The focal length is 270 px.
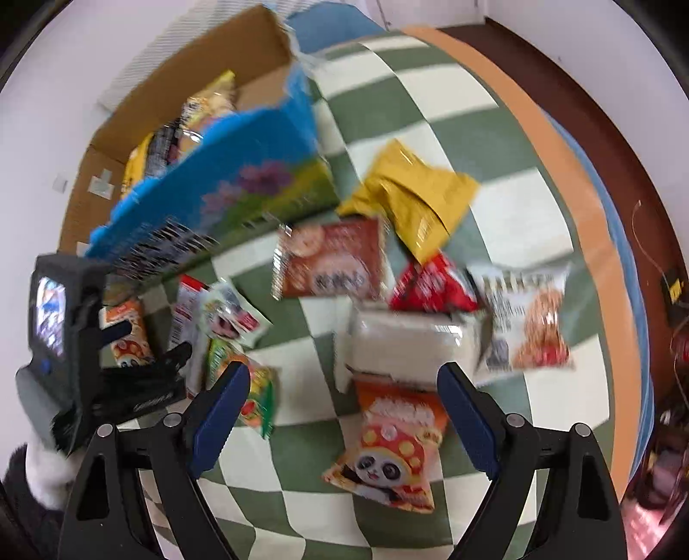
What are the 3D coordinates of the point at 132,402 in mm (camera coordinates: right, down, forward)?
(-145, 77, 131)

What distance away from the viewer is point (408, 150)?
20.3 cm

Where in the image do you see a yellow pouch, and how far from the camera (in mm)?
[413,194], 188 mm

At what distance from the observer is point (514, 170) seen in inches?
7.22

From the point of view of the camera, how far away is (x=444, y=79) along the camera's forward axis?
0.679 feet

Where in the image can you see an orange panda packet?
(396, 448)

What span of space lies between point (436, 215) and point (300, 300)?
0.430ft

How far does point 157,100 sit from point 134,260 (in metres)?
0.238

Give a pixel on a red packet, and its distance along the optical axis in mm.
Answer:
(430, 284), 191 mm

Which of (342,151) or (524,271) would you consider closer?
(524,271)

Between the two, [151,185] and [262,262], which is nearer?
[151,185]

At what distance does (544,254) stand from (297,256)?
0.216 meters

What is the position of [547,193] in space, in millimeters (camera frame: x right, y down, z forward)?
(187, -89, 172)

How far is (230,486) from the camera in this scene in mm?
253

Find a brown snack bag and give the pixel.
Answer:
[331,258]

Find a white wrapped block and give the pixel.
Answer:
(409, 340)

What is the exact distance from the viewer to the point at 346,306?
218 mm

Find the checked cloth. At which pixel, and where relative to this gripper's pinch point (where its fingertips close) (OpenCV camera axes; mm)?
(430, 129), offset (85, -192, 79)

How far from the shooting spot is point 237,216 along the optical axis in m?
0.199

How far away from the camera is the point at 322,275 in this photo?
0.729 ft

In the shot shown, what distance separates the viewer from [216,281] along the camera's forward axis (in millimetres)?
248

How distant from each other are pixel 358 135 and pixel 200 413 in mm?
258

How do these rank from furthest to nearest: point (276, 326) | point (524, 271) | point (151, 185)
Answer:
point (276, 326) > point (524, 271) > point (151, 185)
